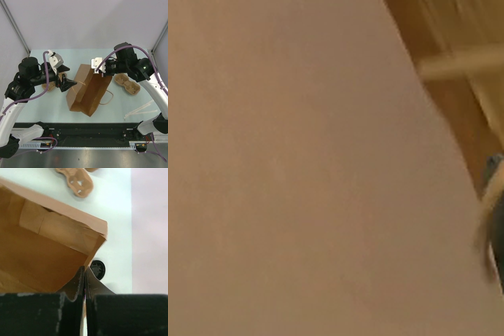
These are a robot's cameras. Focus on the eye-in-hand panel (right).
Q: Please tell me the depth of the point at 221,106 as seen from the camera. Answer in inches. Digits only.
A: 10
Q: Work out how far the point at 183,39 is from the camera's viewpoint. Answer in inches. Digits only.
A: 10
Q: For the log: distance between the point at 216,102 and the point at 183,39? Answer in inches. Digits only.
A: 1
